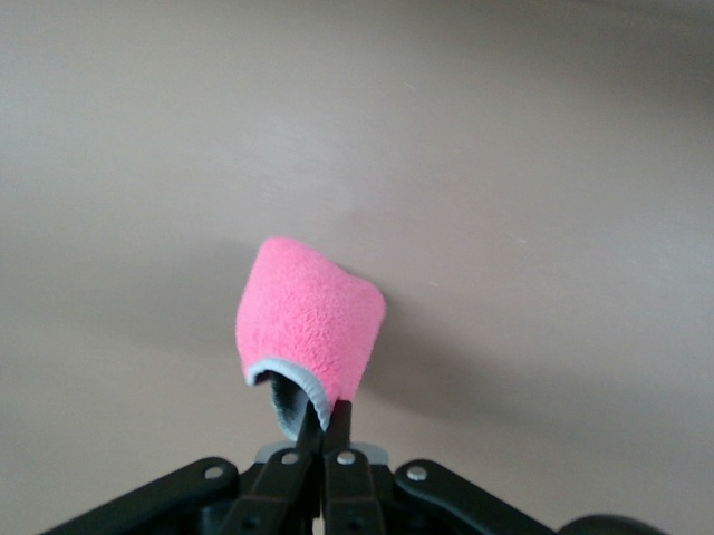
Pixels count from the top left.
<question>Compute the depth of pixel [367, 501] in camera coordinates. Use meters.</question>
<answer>0.094m.</answer>
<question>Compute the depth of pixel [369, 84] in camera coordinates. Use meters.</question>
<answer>0.449m.</answer>
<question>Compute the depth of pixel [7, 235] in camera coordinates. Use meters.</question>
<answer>0.485m.</answer>
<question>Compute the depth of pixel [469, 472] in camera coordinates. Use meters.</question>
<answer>0.454m.</answer>
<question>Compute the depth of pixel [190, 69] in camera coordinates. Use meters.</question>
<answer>0.463m.</answer>
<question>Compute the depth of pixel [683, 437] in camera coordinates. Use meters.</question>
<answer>0.434m.</answer>
